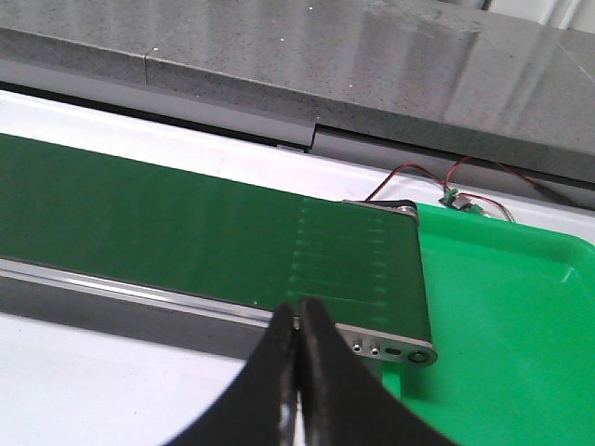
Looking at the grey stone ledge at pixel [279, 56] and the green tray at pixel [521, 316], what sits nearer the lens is the green tray.
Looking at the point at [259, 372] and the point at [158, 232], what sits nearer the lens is the point at [259, 372].
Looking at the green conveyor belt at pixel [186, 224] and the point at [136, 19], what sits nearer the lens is the green conveyor belt at pixel [186, 224].
